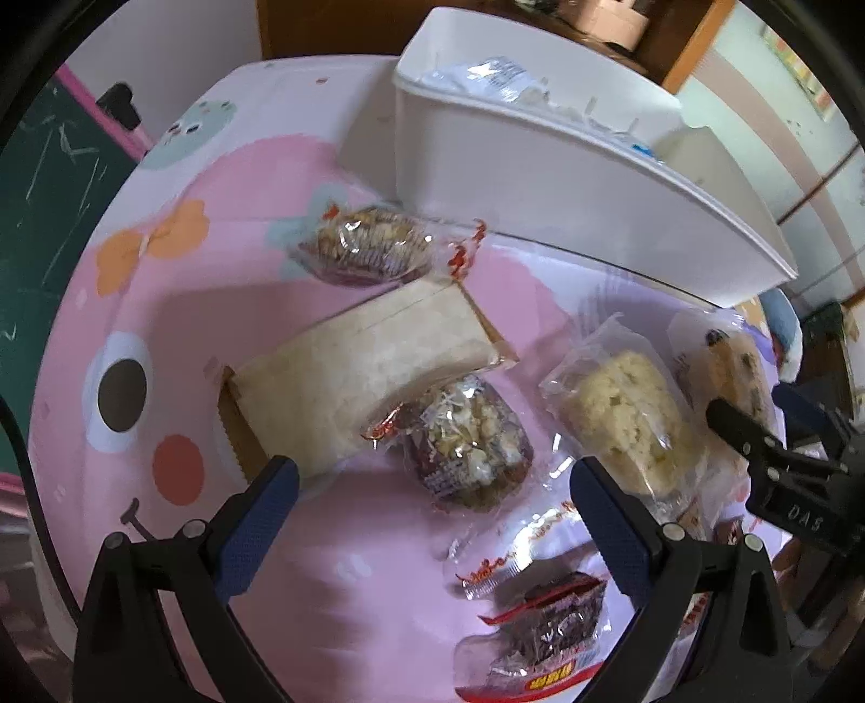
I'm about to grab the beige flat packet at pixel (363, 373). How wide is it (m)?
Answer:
Something like 0.046 m.
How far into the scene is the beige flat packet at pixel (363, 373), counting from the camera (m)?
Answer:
It's roughly 0.131 m from the lens.
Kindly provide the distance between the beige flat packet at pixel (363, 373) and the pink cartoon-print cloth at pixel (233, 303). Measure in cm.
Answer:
About 8.3 cm, straight-line.
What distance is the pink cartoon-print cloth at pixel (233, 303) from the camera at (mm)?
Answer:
147 mm, roughly.
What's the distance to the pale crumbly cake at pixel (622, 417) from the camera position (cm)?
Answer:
Depth: 12.4 cm.
